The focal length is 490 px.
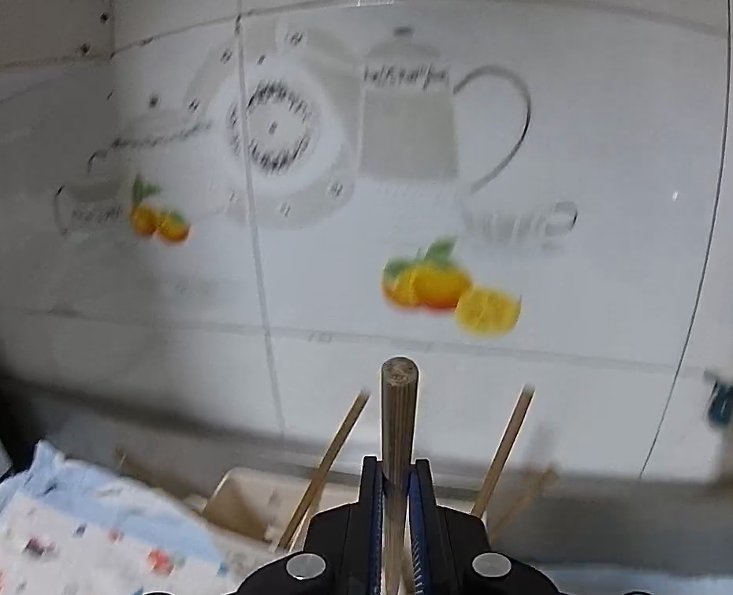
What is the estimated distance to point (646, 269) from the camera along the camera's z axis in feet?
0.960

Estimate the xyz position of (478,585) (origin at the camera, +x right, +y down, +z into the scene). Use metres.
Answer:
(0.018, 0.047, 0.068)

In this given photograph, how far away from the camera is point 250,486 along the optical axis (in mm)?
349

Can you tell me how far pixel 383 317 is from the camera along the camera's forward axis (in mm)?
363

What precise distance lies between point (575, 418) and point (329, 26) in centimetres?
34.3

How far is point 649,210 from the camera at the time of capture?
10.92 inches

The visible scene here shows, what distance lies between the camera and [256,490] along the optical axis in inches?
13.76

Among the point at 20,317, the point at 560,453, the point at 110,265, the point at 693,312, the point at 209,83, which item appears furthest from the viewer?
the point at 20,317

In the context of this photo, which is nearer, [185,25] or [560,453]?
[185,25]

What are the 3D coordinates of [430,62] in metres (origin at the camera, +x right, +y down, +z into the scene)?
(0.039, -0.150, 0.282)

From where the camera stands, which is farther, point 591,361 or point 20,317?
point 20,317

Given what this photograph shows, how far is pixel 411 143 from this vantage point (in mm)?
306

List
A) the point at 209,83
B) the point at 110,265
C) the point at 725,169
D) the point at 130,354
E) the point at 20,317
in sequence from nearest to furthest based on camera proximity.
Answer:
the point at 725,169, the point at 209,83, the point at 110,265, the point at 130,354, the point at 20,317

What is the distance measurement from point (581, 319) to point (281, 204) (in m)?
0.231

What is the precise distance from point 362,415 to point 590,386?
19.0 cm

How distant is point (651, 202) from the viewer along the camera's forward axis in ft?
0.901

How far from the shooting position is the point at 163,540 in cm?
44.0

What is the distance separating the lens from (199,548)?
16.99 inches

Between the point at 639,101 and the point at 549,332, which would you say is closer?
the point at 639,101

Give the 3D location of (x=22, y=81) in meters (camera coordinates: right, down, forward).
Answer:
(-0.311, -0.206, 0.326)

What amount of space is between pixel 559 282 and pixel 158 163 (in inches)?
12.60

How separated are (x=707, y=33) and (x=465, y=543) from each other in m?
0.324

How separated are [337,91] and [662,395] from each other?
0.327m
